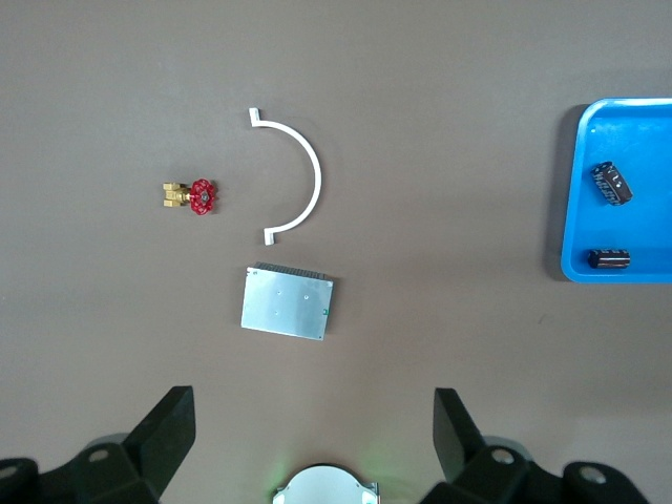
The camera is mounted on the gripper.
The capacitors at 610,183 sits 575 millimeters from the camera.
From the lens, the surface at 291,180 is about 612 millimeters away.
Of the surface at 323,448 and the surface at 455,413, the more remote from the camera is the surface at 323,448.
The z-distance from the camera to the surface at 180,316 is 669 millimeters.
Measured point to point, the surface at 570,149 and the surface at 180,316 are 660 millimeters apart.
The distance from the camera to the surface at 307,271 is 644 millimeters.
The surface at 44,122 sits 598 millimeters from the camera.
